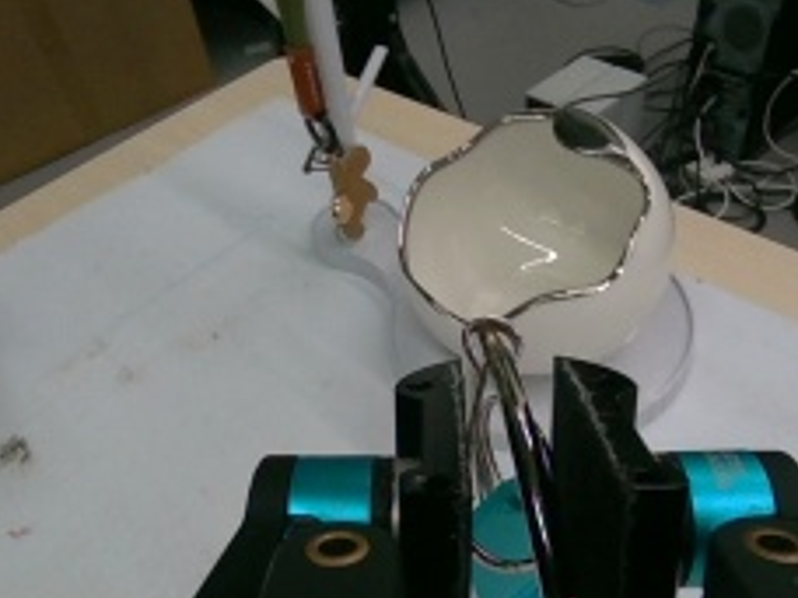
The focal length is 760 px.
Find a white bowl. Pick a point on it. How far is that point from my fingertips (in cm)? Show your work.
Where the fingertips would meet: at (490, 441), depth ≈ 11.2 cm
White bowl: at (537, 229), depth ≈ 41.9 cm
Forward = object depth - fingertip depth = 41.9 - 11.2 = 30.7 cm
Right of the fingertips ≈ 5.0 cm
Down from the fingertips ≈ -9.9 cm
Total distance = √(forward² + right² + down²) = √(30.7² + 5.0² + (-9.9)²) = 32.6 cm
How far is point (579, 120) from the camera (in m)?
0.353
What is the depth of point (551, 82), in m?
1.576
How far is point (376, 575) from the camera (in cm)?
6.4
